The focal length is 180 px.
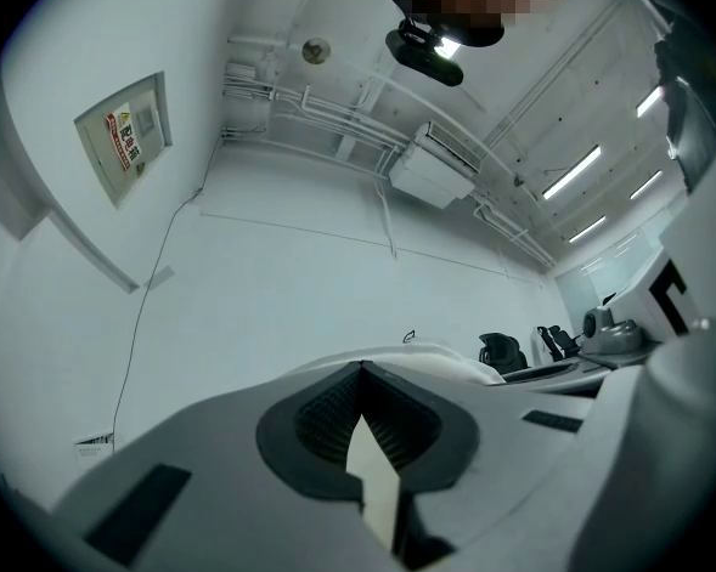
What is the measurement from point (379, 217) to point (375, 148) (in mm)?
883

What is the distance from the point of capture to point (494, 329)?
182.2 centimetres

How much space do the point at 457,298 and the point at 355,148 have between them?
6.348ft

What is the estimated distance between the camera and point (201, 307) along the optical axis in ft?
2.664

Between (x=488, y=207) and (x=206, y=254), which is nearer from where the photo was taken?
(x=206, y=254)

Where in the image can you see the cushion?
(368, 457)

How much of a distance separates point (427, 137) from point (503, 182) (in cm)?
203.5

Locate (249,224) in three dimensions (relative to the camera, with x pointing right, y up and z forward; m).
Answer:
(-0.745, 0.420, 1.108)

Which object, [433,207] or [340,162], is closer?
[340,162]

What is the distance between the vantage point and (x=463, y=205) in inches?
103.14

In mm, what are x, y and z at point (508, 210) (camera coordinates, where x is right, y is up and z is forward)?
(2845, 1381, 2710)

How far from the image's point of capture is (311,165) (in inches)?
61.07

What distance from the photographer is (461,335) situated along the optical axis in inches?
60.93

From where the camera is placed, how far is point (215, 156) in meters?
1.109

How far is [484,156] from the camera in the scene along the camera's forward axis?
5.636 feet

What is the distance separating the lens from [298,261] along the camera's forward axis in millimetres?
1169

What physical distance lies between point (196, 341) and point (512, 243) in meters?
5.085

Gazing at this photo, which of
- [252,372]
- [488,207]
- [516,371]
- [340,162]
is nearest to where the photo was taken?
[516,371]
